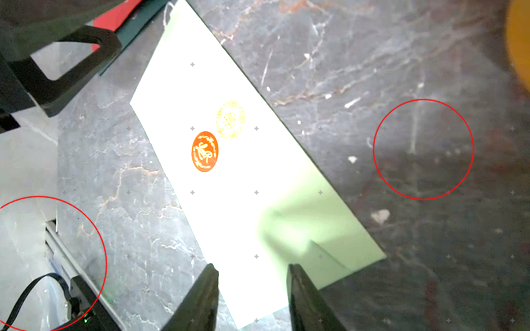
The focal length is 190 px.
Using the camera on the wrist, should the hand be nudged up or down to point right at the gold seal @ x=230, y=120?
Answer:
Up
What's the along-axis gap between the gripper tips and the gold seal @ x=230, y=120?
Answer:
6.9 cm
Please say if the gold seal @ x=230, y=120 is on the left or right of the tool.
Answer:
Left
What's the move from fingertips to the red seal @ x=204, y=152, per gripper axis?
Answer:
Left by 4.1 cm, up by 3.2 cm, forward by 7.2 cm
